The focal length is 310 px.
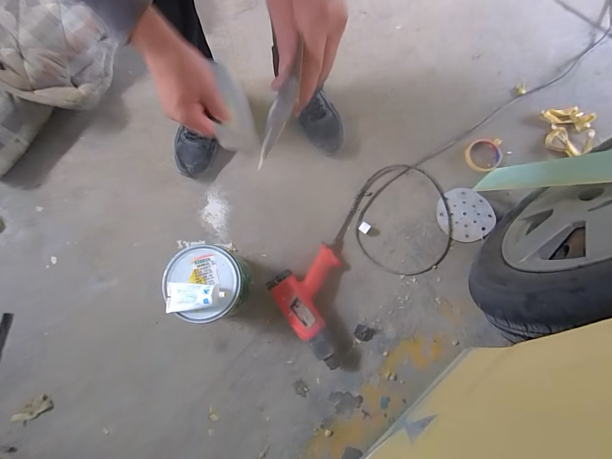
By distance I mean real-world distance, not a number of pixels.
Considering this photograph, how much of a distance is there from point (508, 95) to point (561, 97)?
165mm

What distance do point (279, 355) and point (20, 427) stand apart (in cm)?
62.4

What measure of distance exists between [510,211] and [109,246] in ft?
3.454

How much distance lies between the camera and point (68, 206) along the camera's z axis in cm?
84.0

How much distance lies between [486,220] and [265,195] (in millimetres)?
588

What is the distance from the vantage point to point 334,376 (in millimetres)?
740

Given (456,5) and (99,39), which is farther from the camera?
(456,5)

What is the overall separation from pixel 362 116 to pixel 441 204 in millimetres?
344

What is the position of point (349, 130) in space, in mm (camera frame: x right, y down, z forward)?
(127, -289, 894)

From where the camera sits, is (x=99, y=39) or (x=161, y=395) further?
(x=99, y=39)

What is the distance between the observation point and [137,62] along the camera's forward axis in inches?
34.36

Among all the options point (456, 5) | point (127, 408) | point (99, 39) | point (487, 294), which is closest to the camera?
point (487, 294)

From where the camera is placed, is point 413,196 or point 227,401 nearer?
point 227,401

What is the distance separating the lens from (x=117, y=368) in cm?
73.4

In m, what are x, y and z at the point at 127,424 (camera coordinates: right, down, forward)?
(-0.414, 0.454, 0.711)

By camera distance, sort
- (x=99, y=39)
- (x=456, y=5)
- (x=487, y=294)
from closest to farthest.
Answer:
1. (x=487, y=294)
2. (x=99, y=39)
3. (x=456, y=5)

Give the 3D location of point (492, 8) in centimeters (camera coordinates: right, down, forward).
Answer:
(58.6, -69.3, 95.9)

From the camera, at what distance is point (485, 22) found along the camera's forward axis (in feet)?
3.111

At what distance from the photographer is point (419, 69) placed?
0.925m

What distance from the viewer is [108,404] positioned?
71.4 centimetres

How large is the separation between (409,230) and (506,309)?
0.360 m

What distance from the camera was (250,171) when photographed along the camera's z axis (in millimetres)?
835

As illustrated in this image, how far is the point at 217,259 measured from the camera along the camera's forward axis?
2.073 feet
